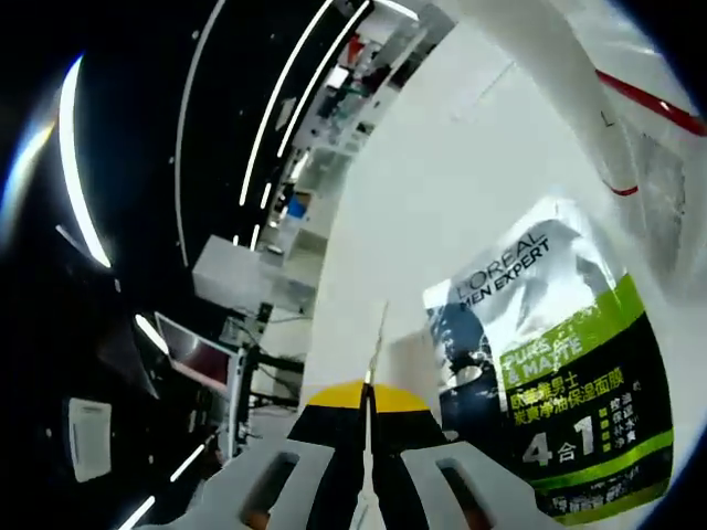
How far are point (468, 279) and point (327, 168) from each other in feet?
5.948

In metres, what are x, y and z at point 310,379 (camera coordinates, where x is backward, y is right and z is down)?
(-0.368, -0.099, 0.177)

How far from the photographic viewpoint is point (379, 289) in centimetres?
25.6

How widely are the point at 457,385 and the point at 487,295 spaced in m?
0.054

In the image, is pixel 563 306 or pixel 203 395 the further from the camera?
pixel 203 395

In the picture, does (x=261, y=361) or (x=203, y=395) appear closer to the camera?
(x=261, y=361)

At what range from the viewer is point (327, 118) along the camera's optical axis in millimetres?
4419

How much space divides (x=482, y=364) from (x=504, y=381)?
0.017 m

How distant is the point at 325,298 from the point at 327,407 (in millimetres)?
386

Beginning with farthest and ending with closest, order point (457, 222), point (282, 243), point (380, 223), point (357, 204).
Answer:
point (282, 243), point (357, 204), point (380, 223), point (457, 222)

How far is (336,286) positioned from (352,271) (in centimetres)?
6.8

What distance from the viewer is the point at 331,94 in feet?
12.948

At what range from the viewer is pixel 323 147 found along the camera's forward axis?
1.462m

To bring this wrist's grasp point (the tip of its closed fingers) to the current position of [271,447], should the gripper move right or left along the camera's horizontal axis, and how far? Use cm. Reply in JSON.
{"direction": "left", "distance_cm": 4.0}

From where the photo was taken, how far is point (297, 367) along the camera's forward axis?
0.693m

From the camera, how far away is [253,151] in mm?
3954

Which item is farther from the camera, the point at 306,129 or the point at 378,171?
the point at 306,129

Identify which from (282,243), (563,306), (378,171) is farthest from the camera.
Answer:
(282,243)

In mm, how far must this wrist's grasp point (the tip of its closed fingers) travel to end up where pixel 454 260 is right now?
91

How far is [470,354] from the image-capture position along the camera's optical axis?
11.5 centimetres

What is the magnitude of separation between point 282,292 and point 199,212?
2108mm

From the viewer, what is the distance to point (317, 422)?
70 millimetres

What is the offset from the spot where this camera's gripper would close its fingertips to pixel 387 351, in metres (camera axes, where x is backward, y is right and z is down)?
(-0.071, 0.005, 0.011)

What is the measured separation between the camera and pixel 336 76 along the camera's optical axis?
3.389 metres

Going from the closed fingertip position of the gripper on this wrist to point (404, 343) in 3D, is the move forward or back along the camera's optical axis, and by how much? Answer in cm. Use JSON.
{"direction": "forward", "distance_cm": 5.2}

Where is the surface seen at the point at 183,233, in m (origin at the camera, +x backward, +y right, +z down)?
(-2.896, -3.015, -0.704)

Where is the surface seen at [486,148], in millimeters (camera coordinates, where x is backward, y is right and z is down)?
(-160, 101, -110)
